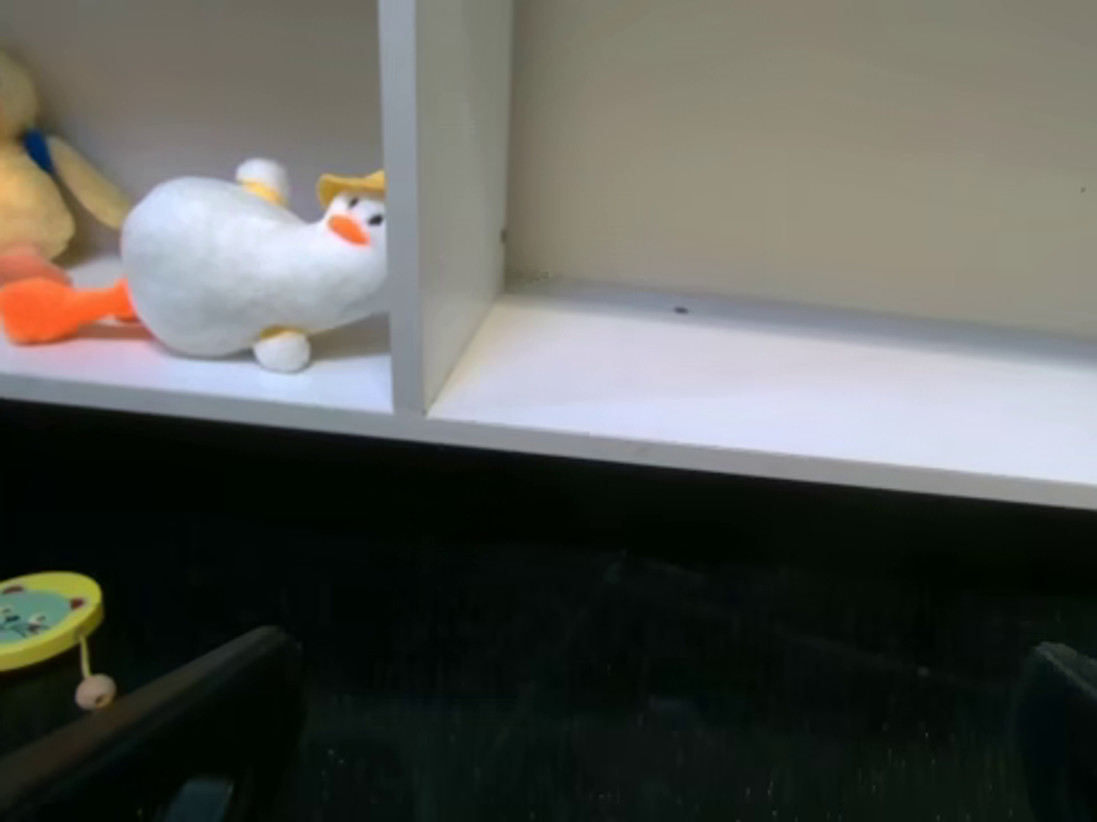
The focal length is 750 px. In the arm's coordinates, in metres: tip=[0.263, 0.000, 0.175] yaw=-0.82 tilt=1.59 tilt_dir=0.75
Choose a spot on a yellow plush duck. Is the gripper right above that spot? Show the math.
Yellow plush duck: pixel (1, 213)
Going straight down, the gripper lands: below the image
Gap right in the image ≈ -0.314 m
Gap up in the image ≈ 0.274 m
Image right, in the arm's axes = (cos(yaw), sin(yaw)) = (cos(-0.82), sin(-0.82)) = (0.682, -0.731)
Image up, in the arm's axes = (-sin(yaw), cos(yaw)) = (0.731, 0.682)
Move = gap right × image right + gap up × image up = -0.314 × (0.682, -0.731) + 0.274 × (0.731, 0.682) = (-0.014, 0.416) m
Target = tip + move = (0.263, 0.000) + (-0.014, 0.416) = (0.249, 0.416) m
Length of the move = √((-0.014)² + 0.416²) = 0.416 m
Lined up (within 0.02 m)? 0.416 ≥ 0.02, so no
